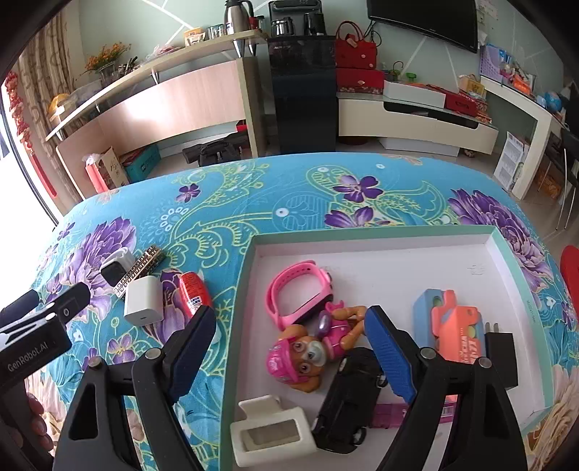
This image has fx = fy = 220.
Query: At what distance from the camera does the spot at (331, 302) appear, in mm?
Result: 177 mm
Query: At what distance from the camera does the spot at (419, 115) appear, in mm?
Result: 978 mm
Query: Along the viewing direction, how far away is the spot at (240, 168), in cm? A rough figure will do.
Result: 33 cm
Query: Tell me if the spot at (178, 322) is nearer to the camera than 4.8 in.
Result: no
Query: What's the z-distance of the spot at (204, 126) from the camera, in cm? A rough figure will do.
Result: 119 cm
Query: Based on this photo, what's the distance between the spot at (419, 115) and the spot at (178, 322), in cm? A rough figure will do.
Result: 148 cm
